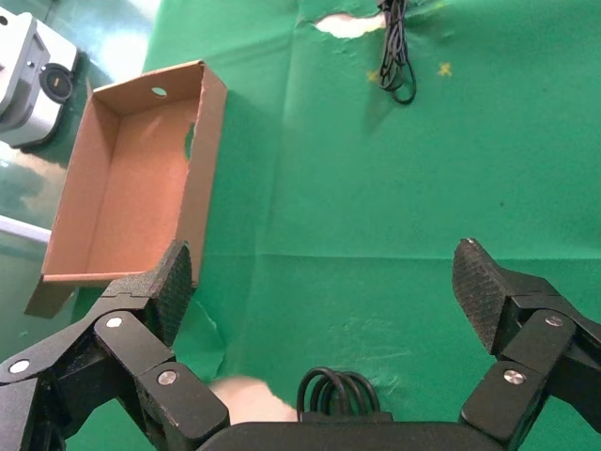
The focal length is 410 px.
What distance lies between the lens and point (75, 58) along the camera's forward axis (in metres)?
2.465

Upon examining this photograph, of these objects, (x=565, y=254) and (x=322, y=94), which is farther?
(x=322, y=94)

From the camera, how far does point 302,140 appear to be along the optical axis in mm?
407

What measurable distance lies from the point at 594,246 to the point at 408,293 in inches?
5.12

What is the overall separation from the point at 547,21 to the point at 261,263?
320mm

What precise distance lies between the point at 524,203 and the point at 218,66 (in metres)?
0.369

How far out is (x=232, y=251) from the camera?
0.405 metres

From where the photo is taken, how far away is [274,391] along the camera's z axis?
1.124 feet

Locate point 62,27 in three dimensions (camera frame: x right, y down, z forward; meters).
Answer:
(-1.611, -1.338, 2.742)

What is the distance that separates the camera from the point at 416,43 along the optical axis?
15.15 inches

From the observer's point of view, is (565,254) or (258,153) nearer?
(565,254)

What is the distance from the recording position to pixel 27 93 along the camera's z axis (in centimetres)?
219.5

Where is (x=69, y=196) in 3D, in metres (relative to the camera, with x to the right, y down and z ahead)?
(-0.276, -0.034, 0.483)

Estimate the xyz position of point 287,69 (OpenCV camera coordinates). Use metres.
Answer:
(-0.014, -0.168, 0.443)

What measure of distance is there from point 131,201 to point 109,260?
2.94 inches

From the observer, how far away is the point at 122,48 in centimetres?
235.9

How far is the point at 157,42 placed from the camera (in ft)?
1.830

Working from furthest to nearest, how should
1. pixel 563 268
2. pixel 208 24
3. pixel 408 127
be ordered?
1. pixel 208 24
2. pixel 408 127
3. pixel 563 268

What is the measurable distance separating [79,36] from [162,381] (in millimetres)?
3148

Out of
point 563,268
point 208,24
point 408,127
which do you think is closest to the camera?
point 563,268

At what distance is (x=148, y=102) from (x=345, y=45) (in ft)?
0.852

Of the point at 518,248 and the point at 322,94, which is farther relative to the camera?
the point at 322,94

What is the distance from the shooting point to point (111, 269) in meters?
0.472
